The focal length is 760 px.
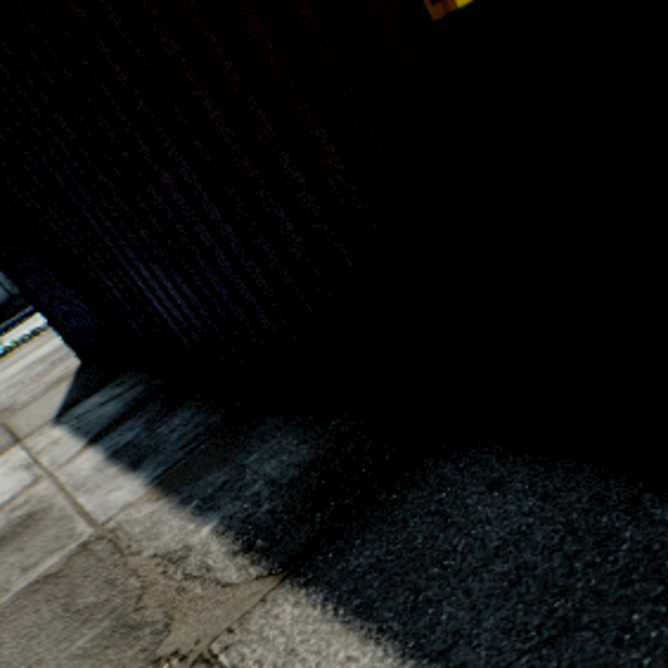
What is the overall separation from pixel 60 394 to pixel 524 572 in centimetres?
817

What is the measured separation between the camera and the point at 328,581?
8.16 ft

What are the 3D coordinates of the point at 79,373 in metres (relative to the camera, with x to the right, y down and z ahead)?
(-2.93, 0.60, 10.00)

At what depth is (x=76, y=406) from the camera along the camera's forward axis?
8080 mm

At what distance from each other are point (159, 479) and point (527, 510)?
281 centimetres

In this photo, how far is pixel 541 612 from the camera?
1.76 meters

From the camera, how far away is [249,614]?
260cm

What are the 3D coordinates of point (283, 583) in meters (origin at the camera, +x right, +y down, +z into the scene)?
(-0.17, 0.89, 2.65)

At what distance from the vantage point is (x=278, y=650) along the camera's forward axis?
7.55ft

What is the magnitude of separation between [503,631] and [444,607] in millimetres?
254

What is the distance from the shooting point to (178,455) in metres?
4.71

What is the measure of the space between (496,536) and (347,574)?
0.57 meters

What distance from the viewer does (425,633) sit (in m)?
1.95

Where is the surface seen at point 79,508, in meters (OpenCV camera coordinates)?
(-1.50, 1.11, 4.91)

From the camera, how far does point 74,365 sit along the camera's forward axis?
1081cm

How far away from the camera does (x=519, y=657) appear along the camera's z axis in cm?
167

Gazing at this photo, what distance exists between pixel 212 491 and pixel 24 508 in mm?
2364
